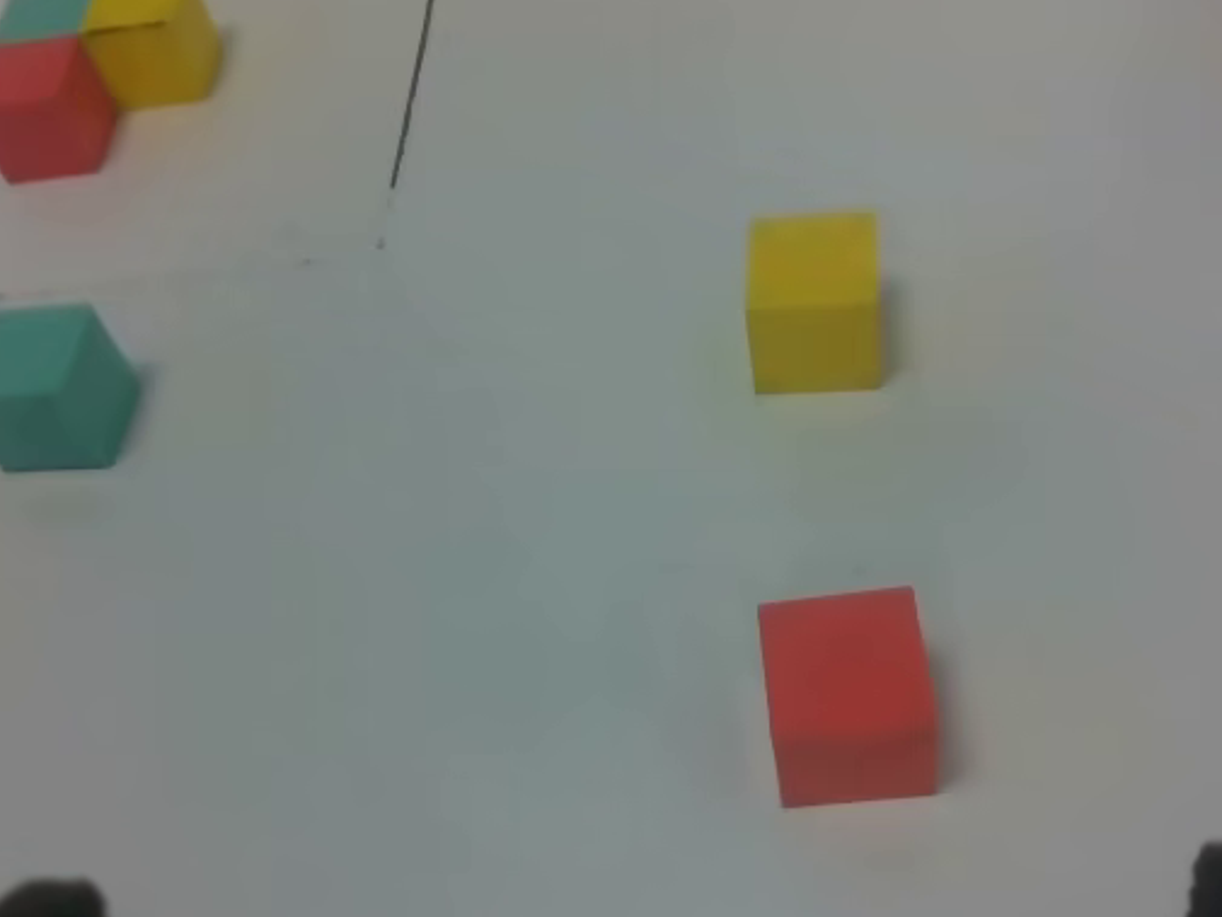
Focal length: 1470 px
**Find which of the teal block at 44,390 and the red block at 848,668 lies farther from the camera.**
That would be the teal block.

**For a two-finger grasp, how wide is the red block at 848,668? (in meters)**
Just about 0.039 m.

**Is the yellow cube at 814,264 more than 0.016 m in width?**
yes

